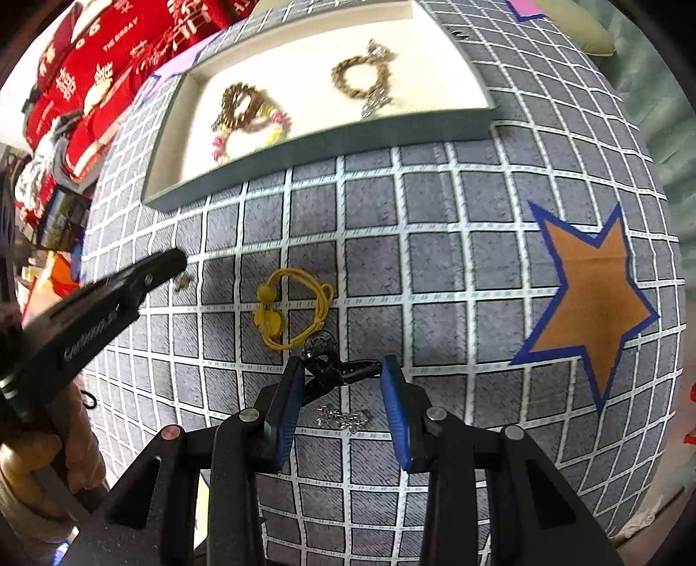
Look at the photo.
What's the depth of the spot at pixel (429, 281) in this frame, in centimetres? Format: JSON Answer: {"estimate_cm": 15.2}
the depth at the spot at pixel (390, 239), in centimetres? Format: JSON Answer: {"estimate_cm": 15.9}
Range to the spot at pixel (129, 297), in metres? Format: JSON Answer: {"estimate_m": 0.096}
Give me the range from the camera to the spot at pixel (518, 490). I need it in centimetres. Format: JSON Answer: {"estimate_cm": 4.0}
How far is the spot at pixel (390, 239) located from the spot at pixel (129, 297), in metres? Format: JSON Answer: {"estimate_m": 0.147}
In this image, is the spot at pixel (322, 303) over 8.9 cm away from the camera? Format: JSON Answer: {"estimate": true}
